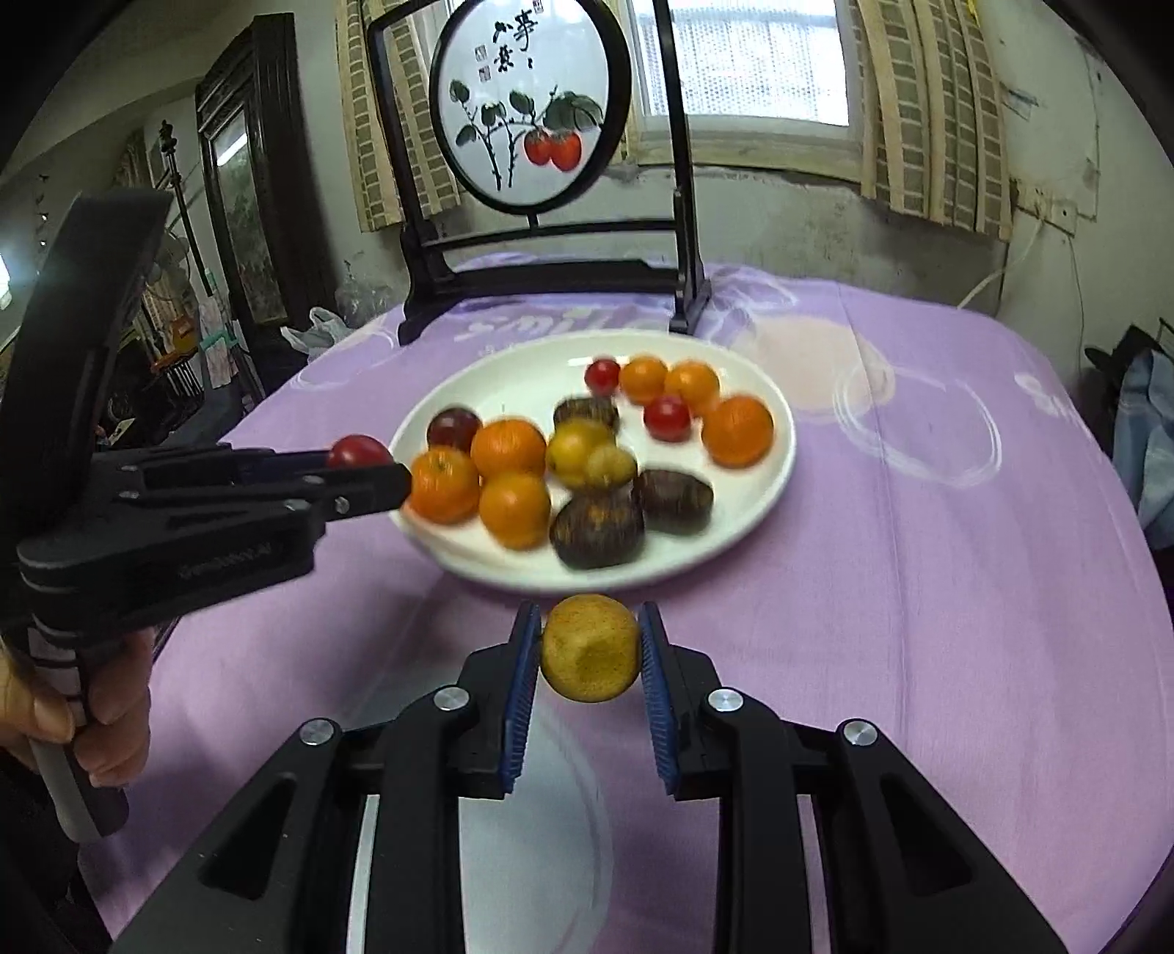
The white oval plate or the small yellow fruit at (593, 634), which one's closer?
The small yellow fruit
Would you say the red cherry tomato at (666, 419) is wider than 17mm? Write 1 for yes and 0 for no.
1
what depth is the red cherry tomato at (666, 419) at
Roughly 276mm
